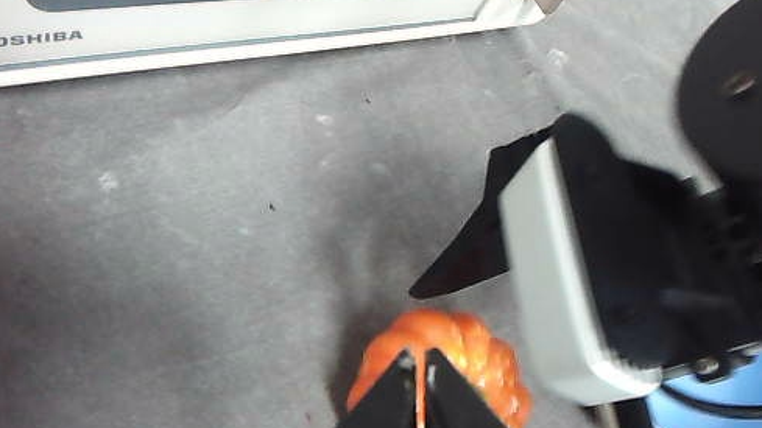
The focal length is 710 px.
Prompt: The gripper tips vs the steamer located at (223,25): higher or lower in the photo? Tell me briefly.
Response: The gripper tips are lower in the photo.

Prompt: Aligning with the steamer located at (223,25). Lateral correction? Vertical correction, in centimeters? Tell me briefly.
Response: 10.1 centimetres left and 2.9 centimetres up, then it's aligned.

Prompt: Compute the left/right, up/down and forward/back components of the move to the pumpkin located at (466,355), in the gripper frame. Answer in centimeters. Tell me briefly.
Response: Move 1.9 centimetres right, 10.5 centimetres down and 16.9 centimetres forward.

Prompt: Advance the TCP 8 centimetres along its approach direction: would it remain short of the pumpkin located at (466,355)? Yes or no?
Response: Yes.

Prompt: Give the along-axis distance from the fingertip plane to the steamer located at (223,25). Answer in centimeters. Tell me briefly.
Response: 26.0 centimetres from the fingertips.

